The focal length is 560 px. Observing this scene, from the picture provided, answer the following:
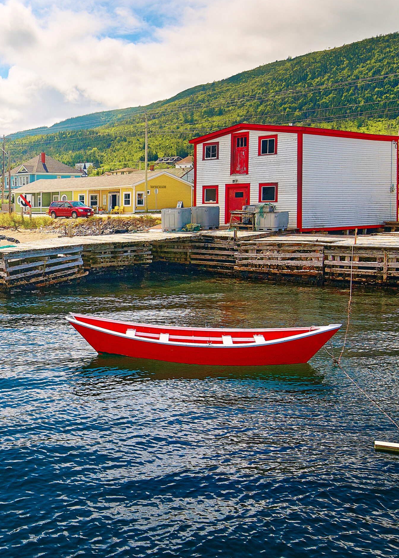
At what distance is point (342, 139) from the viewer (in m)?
38.5

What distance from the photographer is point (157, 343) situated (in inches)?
559

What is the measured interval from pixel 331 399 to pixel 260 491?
4.45m

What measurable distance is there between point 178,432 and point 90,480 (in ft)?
7.28

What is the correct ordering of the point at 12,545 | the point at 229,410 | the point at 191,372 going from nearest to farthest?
the point at 12,545
the point at 229,410
the point at 191,372

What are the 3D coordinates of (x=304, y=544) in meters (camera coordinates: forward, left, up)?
(7.07, -1.32, -3.33)

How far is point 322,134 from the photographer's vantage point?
37007 mm

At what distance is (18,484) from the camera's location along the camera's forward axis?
28.3ft

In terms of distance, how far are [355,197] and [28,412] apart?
33315 millimetres

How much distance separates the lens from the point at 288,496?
8.21 meters

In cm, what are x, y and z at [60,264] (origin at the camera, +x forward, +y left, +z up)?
(2948, 722, 78)

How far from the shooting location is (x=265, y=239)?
32981mm

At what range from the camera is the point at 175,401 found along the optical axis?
12.2m

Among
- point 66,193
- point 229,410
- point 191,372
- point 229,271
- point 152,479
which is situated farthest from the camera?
point 66,193

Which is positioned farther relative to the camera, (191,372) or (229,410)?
(191,372)

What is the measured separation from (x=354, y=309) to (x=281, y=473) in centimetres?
1401

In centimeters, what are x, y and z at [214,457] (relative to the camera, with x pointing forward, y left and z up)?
(944, -25, -298)

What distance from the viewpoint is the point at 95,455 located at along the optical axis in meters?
9.59

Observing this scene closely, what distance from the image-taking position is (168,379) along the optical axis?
1384cm

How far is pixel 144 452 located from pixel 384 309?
14.9 m

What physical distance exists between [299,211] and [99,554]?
31.5 metres

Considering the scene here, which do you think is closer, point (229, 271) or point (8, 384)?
point (8, 384)

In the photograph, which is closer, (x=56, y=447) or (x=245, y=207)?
(x=56, y=447)
